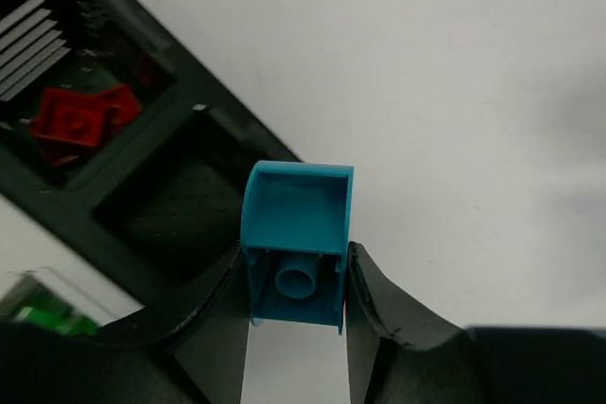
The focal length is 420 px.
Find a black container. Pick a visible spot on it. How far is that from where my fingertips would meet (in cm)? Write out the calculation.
Where the fingertips would meet: pixel (299, 249), depth ≈ 14.9 cm
Black container: pixel (149, 207), depth ≈ 29.7 cm
Forward = object depth − fingertip depth = 29.7 − 14.9 = 14.8 cm
Right of the fingertips ≈ -11.2 cm
Down from the fingertips ≈ -1.2 cm
Straight-line distance = √(forward² + right² + down²) = √(14.8² + (-11.2)² + (-1.2)²) = 18.6 cm
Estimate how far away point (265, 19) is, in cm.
35.9
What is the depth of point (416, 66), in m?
0.41
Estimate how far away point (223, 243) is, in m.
0.31
